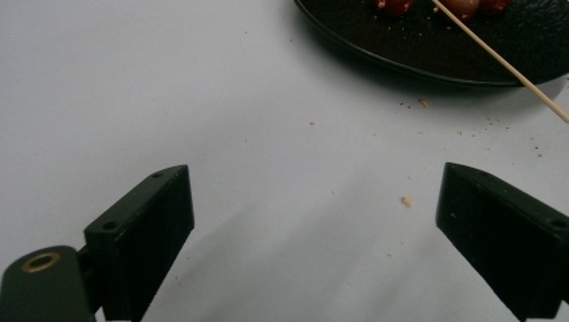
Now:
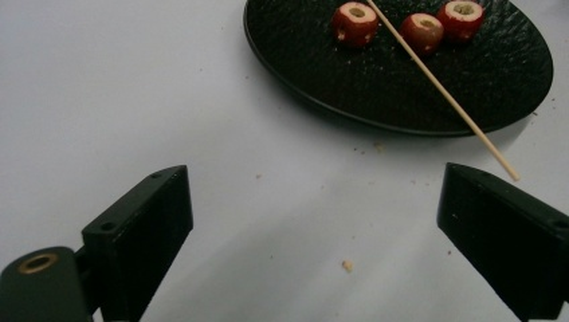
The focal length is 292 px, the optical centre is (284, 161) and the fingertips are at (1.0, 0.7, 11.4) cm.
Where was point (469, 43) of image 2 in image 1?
[501, 15]
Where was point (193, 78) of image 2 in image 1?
[239, 39]
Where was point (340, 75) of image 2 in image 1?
[382, 38]
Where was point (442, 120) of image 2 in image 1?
[487, 75]
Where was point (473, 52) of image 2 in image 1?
[506, 23]
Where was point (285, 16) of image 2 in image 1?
out of view
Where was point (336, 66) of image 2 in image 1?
[377, 31]
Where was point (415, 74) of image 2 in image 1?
[452, 41]
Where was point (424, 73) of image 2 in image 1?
[467, 33]
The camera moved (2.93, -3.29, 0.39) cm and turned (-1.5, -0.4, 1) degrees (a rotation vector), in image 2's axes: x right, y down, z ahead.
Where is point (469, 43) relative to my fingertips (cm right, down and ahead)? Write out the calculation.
Same point in image 1: (501, 15)
Lens distortion: small
Corrected for the turn = (501, 15) rotated by (1.5, 0.4, -1) degrees = (505, 1)
Shift in y = 1 - 43 = -42 px
Pixels from centre = 1 - 161 = -160 px
Depth = (focal length * move down - pixels from centre * move ahead) / shift = (292 * (-3.29) - (-160) * 0.39) / (-42) = (-960.68 - (-62.4)) / (-42) = -898.28 / (-42) = 21.4 cm
Right of the camera = (x - centre x) * depth / focal length = (469 - 284) * 21.4 / 292 = 13.6 cm
Down from the camera = (y - centre y) * depth / focal length = (43 - 161) * 21.4 / 292 = -8.6 cm
From the fingertips = (right, down, depth) - fingertips = (13.6, -8.6, 21.4) - (1.0, 0.7, 11.4) = (12.6, -9.3, 10.0) cm
Between the fingers? no
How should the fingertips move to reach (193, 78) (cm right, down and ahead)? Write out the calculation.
Same point in image 1: (239, 39)
Lens distortion: small
Corrected for the turn = (239, 39) rotated by (1.5, 0.4, -1) degrees = (238, 31)
Shift in y = 31 - 78 = -47 px
Pixels from centre = 31 - 161 = -130 px
Depth = (focal length * move down - pixels from centre * move ahead) / shift = (292 * (-3.29) - (-130) * 0.39) / (-47) = (-960.68 - (-50.7)) / (-47) = -909.98 / (-47) = 19.4 cm
Right of the camera = (x - centre x) * depth / focal length = (193 - 284) * 19.4 / 292 = -6.0 cm
Down from the camera = (y - centre y) * depth / focal length = (78 - 161) * 19.4 / 292 = -5.5 cm
From the fingertips = (right, down, depth) - fingertips = (-6.0, -5.5, 19.4) - (1.0, 0.7, 11.4) = (-7.0, -6.2, 8.0) cm
Between the fingers? no
